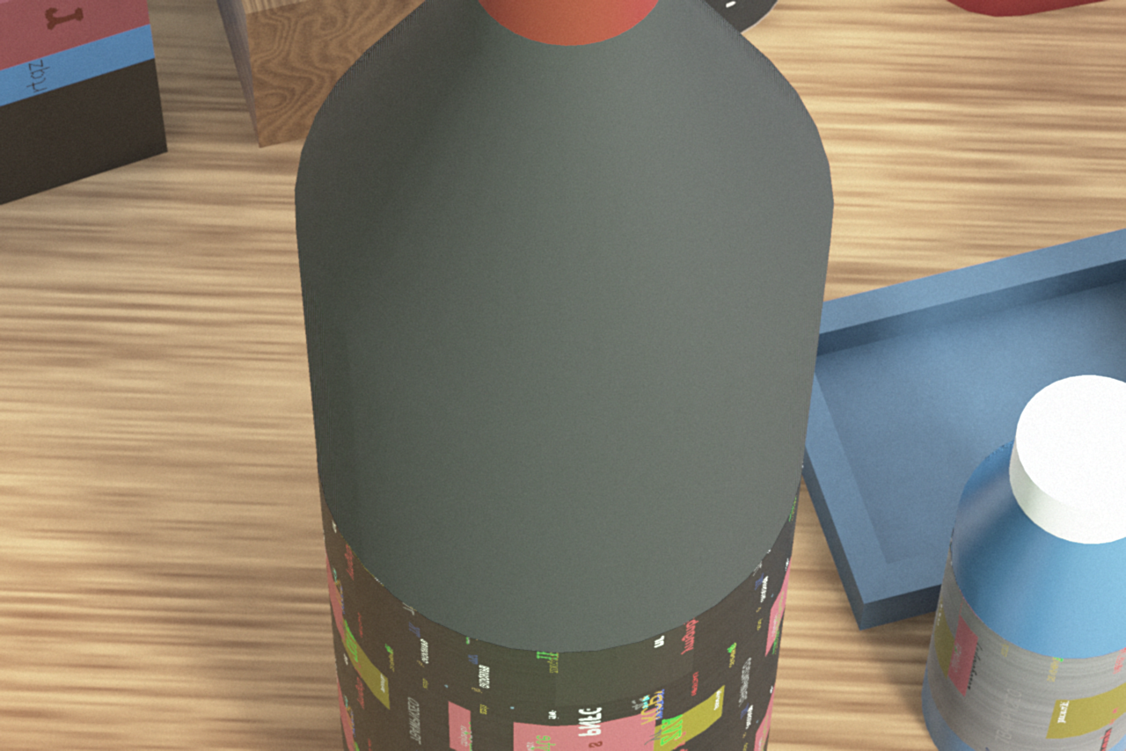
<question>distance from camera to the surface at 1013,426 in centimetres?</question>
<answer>87.2</answer>
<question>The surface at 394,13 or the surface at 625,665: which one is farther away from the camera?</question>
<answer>surface at 394,13</answer>
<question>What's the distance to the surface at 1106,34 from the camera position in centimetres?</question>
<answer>93.2</answer>
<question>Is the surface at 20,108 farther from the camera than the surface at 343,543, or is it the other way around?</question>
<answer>surface at 20,108</answer>
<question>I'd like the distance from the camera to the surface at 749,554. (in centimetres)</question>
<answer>67.2</answer>
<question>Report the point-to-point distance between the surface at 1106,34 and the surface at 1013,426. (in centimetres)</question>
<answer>11.5</answer>
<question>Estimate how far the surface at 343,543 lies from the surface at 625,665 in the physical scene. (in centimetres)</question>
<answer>5.5</answer>
